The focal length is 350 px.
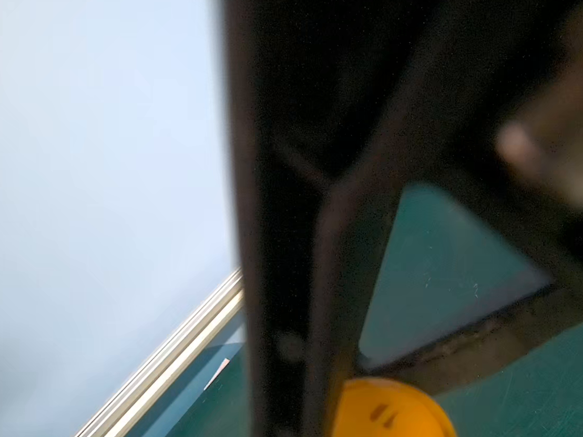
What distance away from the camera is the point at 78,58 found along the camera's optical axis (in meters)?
0.40

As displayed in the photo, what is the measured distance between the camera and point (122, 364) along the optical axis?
0.43 m

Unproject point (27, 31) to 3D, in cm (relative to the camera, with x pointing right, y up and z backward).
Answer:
(-21.2, 14.1, -37.9)

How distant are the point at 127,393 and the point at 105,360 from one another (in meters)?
0.05

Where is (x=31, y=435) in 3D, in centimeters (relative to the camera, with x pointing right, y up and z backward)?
(-26.0, -20.9, -39.5)

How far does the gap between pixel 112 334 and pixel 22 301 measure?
0.08m

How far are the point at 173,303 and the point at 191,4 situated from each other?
1.012 feet

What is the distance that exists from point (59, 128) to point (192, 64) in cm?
14.2

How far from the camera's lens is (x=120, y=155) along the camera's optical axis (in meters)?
0.42

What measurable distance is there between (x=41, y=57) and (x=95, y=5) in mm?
66

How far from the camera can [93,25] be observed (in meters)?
0.40

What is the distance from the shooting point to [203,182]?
1.524 feet

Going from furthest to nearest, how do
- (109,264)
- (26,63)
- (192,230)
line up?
(192,230), (109,264), (26,63)

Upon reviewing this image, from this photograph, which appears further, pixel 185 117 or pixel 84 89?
pixel 185 117

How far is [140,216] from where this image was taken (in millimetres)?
433

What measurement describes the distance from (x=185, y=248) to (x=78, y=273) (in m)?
0.10

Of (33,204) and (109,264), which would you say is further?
(109,264)

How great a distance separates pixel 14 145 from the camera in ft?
1.24

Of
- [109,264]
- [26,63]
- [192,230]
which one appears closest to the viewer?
[26,63]

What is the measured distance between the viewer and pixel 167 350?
1.395 ft

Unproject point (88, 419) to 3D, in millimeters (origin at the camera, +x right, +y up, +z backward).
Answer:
(-220, -210, -418)

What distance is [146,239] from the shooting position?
1.438 ft

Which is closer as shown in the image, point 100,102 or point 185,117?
point 100,102
